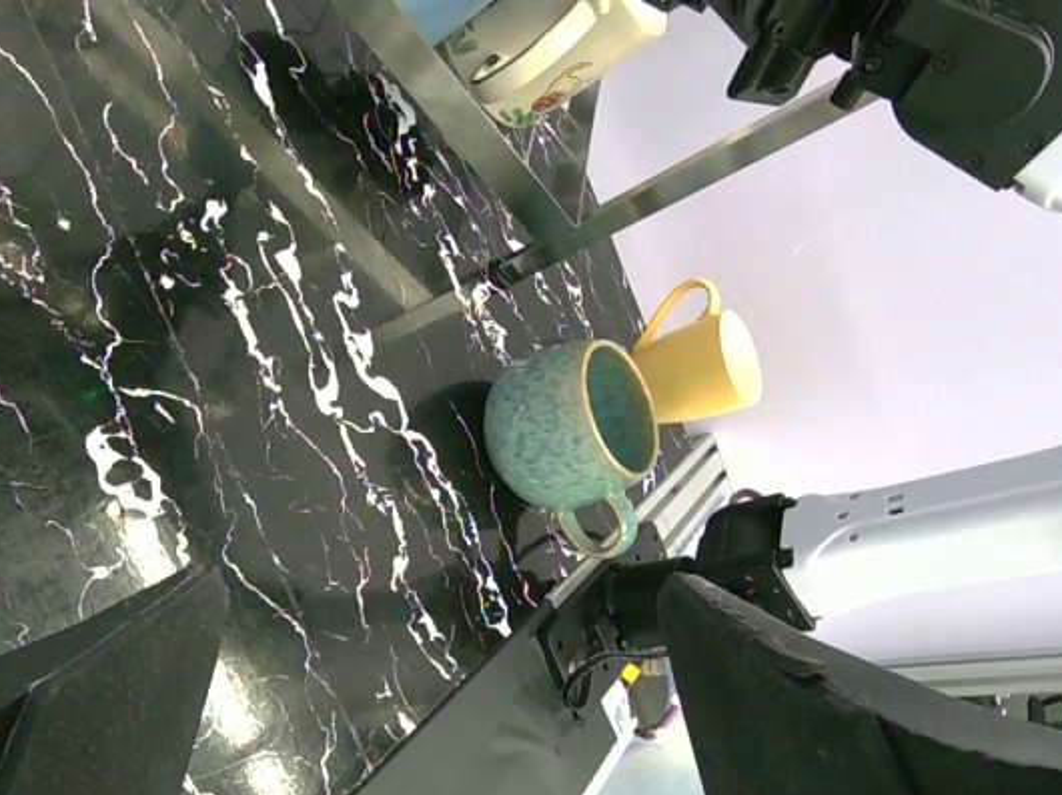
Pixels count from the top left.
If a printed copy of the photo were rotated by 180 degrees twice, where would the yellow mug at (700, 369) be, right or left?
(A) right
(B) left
(A) right
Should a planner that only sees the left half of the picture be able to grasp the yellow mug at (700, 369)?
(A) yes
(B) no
(B) no
